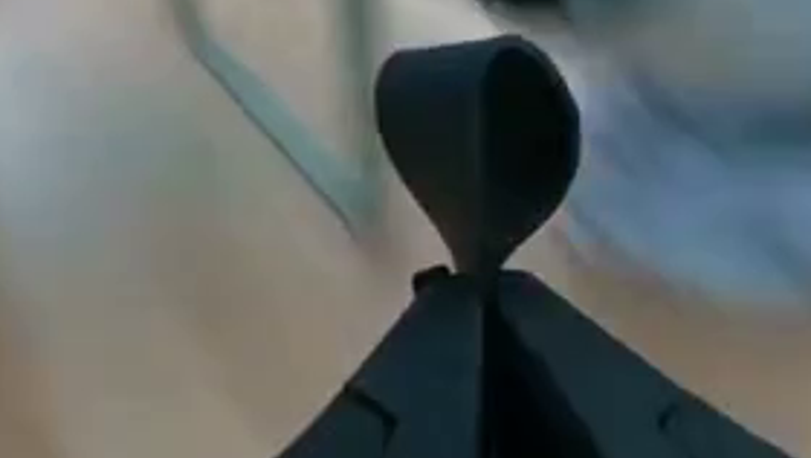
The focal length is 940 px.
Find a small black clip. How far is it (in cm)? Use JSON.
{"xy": [476, 143], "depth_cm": 10.9}
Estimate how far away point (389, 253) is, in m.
0.320
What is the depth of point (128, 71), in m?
0.445
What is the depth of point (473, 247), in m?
0.106
